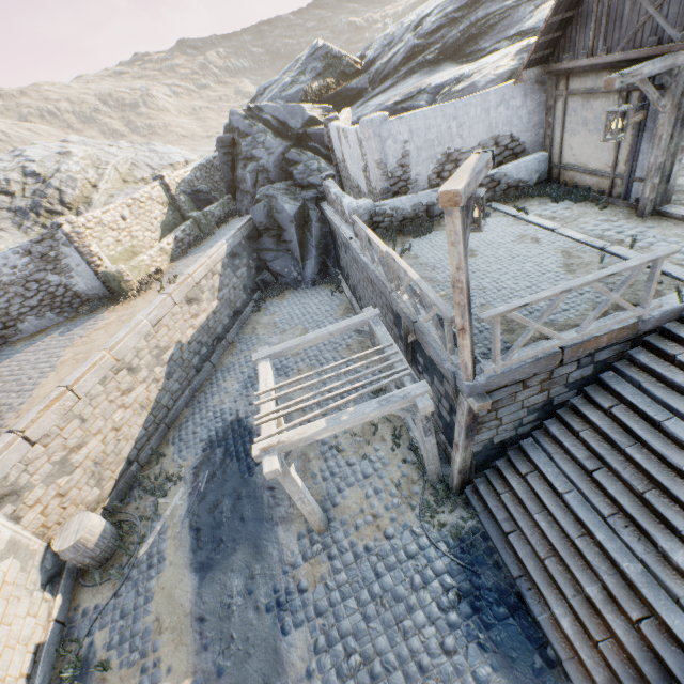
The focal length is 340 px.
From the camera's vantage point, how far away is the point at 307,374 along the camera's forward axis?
705 centimetres

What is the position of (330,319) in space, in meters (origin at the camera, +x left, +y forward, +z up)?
(0.47, 14.43, 0.97)

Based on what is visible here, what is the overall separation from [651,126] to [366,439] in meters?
9.43

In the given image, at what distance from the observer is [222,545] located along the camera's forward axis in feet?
26.2

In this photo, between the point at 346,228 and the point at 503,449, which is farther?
the point at 346,228

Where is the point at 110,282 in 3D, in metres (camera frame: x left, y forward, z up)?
(8.91, 13.17, 2.28)

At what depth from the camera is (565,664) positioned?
4945mm

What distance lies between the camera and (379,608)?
621cm

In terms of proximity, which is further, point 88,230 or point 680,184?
point 88,230

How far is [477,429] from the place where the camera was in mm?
6234

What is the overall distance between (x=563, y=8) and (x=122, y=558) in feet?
53.2

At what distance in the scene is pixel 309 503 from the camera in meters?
6.86

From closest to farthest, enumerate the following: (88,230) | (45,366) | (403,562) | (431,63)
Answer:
(403,562), (45,366), (88,230), (431,63)

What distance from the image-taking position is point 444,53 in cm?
1922

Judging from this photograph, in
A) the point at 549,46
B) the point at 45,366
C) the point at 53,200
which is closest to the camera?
the point at 549,46

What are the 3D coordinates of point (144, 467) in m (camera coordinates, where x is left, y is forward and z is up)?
(6.15, 10.66, -3.92)

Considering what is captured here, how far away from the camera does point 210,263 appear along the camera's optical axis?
14508mm

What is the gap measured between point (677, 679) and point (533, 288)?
585 centimetres

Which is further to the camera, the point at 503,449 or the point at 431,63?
the point at 431,63

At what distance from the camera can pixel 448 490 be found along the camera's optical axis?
296 inches

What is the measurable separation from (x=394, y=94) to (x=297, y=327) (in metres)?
13.7

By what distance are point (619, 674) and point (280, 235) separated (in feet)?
58.1

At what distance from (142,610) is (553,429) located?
30.4 feet
